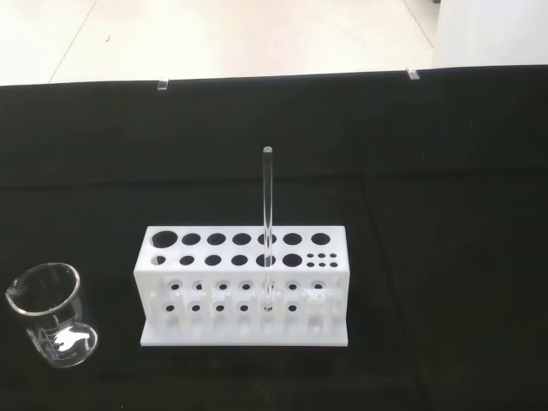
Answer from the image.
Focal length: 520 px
For the surface at (37, 30) versus the rod at (268, 231), the deeper object is the surface at (37, 30).
From the viewpoint of this photo, the rack at (244, 287) is 56.5 cm away.
In terms of distance to the camera, between the surface at (219, 275) and the surface at (530, 230) the larger belongs to the surface at (530, 230).
The real-world distance between the rod at (268, 231) and the surface at (219, 275) is approximately 7.7 cm.
Between the surface at (8, 367) and the surface at (16, 142), the one that lies farther from the camera is the surface at (16, 142).
